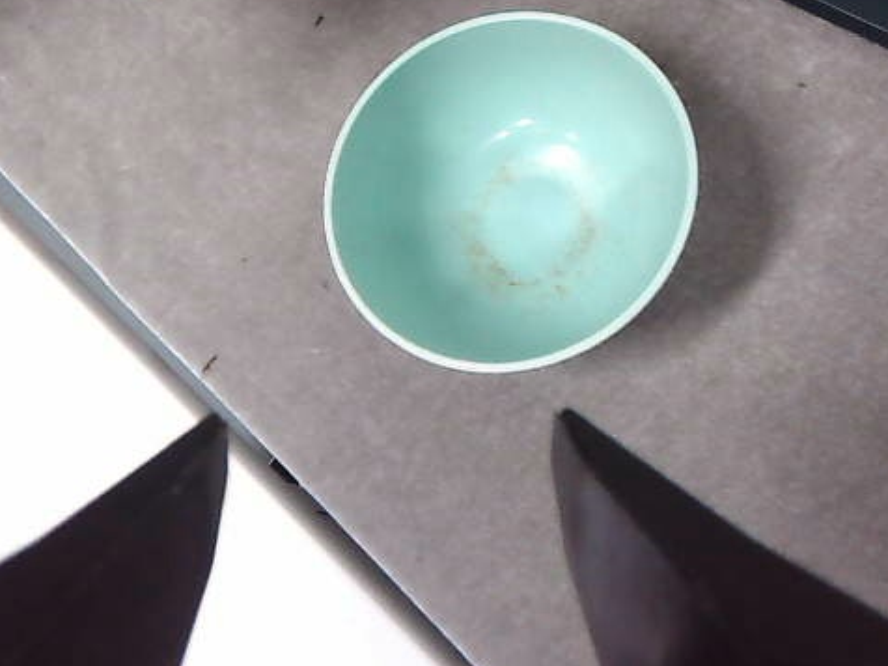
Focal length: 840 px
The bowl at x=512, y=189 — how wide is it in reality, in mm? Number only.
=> 122
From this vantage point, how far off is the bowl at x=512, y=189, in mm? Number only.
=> 323
